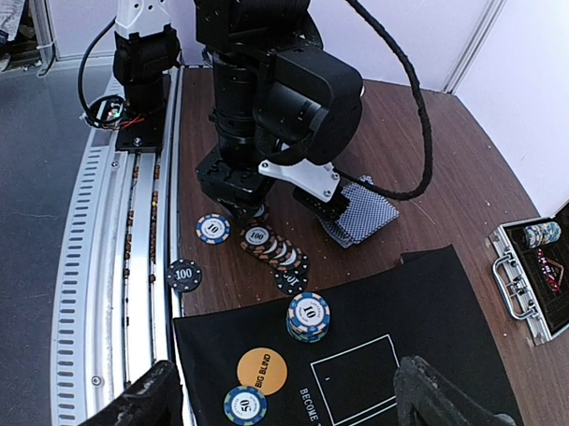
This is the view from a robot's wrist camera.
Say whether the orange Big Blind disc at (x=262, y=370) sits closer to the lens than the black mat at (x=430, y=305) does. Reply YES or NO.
YES
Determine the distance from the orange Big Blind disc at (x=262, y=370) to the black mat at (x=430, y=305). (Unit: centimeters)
22
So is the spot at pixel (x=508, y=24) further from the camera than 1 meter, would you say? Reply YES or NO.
NO
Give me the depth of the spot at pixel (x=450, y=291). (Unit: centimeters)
37
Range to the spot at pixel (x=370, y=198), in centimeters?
41
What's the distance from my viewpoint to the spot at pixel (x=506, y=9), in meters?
0.54
